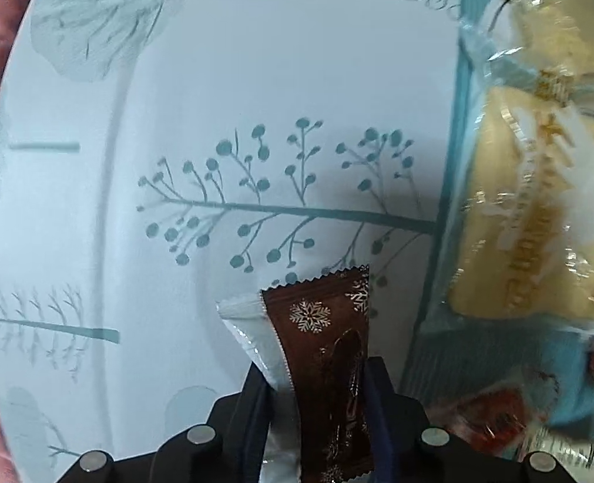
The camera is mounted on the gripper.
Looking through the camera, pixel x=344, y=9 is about 13.8 centimetres away.
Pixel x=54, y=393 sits 13.9 centimetres from the camera.
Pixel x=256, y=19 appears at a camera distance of 13.5 centimetres.
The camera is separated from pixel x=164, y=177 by 13.8 centimetres.
